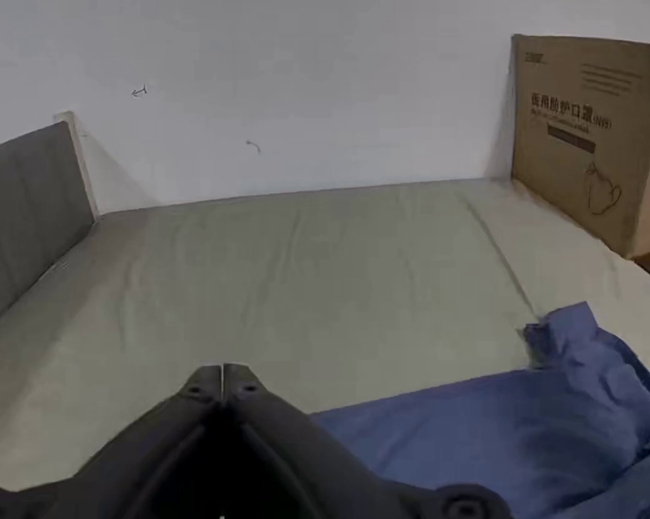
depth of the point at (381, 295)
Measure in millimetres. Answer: It's roughly 652 millimetres from the lens.
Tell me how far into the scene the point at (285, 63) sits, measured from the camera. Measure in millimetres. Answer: Roughly 934 millimetres.
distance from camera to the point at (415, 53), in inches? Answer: The camera is 38.3 inches from the point at (415, 53).
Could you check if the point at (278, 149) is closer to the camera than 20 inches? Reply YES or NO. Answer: NO
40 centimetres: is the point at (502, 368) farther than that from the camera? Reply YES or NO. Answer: YES
